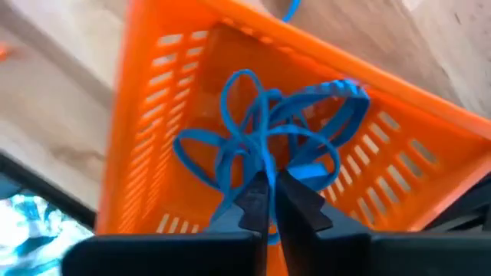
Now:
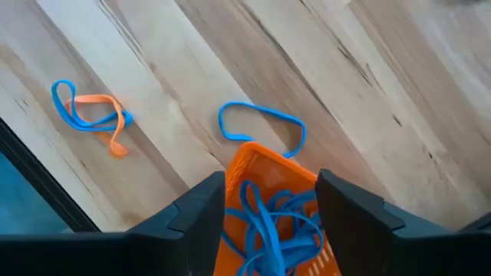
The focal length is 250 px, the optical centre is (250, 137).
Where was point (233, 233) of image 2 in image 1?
[204, 161]
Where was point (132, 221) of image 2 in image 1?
[65, 155]
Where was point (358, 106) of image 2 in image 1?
out of view
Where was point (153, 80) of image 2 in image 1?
out of view
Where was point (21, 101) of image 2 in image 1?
out of view
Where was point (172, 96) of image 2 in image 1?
out of view
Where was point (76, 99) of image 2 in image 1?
out of view
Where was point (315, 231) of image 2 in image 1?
[323, 153]
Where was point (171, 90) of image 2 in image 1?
out of view
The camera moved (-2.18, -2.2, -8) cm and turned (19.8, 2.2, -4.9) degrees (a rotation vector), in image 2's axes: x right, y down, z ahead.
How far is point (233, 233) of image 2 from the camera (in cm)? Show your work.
In image 1: (204, 161)
Lens distortion: small
With the camera's turn undone = (204, 161) rotated by (-19.8, -2.2, 4.9) degrees = (183, 250)
Shift in x = 183 - 233 = -50 px
Pixels from centre = 183 - 250 = -67 px
Depth = (focal length · move right - pixels from centre · move ahead) / shift = (250 · (-2.18) - (-67) · (-8)) / (-50) = (-545 - 536) / (-50) = -1081 / (-50) = 21.6 cm
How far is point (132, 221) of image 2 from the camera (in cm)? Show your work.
In image 1: (65, 155)
Lens distortion: small
With the camera's turn undone = (65, 155) rotated by (-19.8, -2.2, 4.9) degrees = (29, 231)
Shift in x = 29 - 132 = -103 px
Pixels from centre = 29 - 250 = -221 px
Depth = (focal length · move right - pixels from centre · move ahead) / shift = (250 · (-2.18) - (-221) · (-8)) / (-103) = (-545 - 1768) / (-103) = -2313 / (-103) = 22.5 cm
